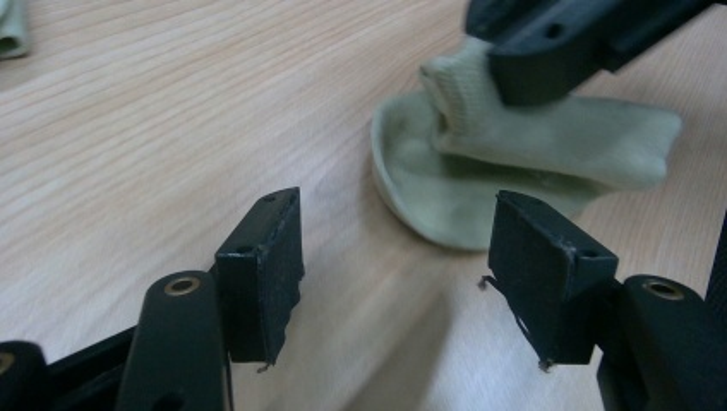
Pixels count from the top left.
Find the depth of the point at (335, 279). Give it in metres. 0.112
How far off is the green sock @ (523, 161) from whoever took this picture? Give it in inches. 3.9
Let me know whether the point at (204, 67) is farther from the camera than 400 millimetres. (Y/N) N
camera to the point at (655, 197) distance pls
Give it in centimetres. 16.0
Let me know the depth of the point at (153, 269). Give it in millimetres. 103
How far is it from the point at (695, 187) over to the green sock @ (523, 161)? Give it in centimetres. 13.0
